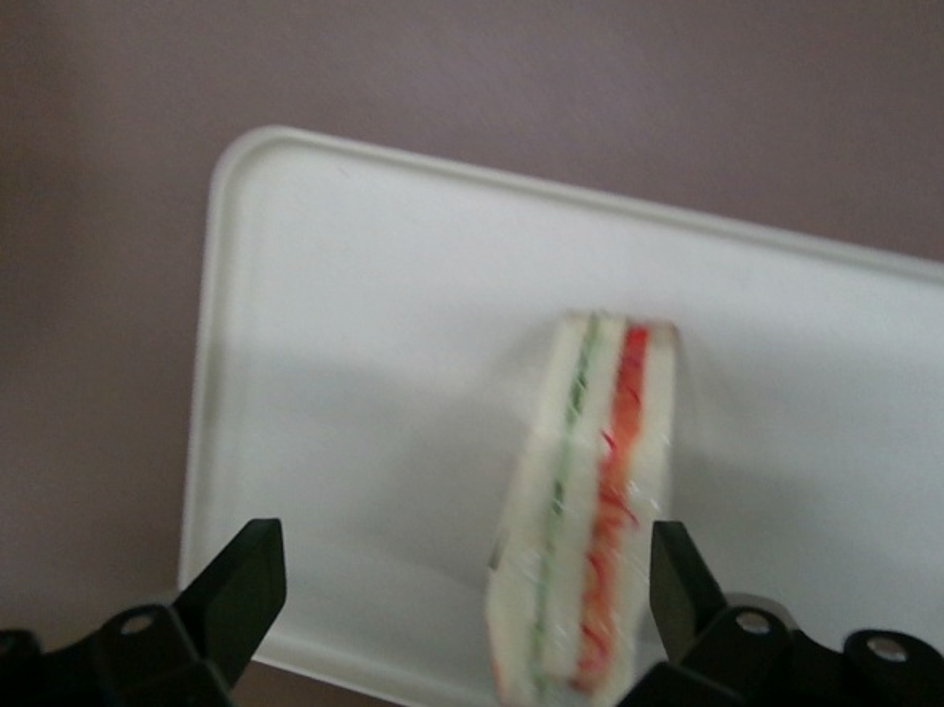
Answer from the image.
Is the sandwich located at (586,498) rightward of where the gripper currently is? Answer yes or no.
Yes
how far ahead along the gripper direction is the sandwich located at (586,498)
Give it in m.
Roughly 0.059 m
